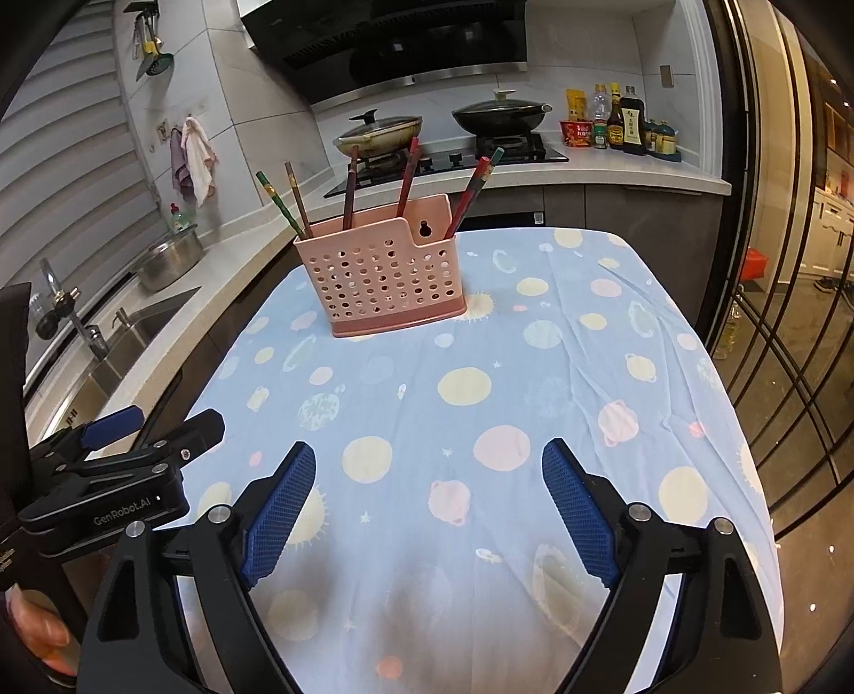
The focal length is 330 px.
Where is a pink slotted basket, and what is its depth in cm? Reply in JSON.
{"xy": [378, 275], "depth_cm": 37.7}
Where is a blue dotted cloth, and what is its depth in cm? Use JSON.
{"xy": [431, 567], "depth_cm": 21.0}
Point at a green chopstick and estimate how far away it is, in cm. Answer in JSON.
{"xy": [262, 179], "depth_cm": 31.2}
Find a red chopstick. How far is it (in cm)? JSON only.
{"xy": [413, 148], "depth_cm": 33.8}
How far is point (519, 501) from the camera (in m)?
0.236
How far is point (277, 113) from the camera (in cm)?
85.3
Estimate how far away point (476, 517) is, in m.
0.233
